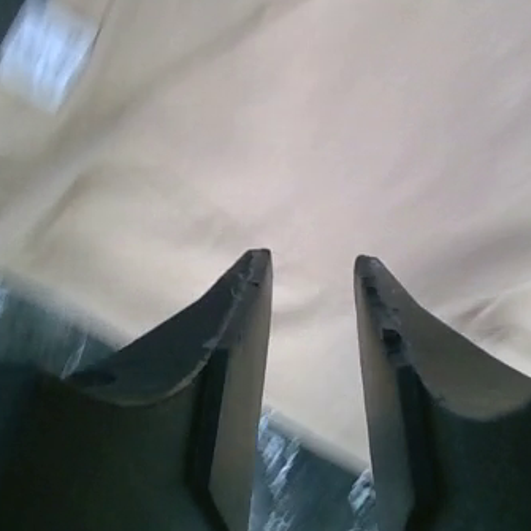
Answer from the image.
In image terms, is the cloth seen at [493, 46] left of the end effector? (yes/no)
no
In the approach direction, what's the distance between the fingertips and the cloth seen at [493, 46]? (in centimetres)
15 centimetres
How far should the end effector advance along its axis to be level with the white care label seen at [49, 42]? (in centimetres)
13 centimetres
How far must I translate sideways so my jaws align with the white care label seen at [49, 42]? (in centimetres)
11 centimetres to the left
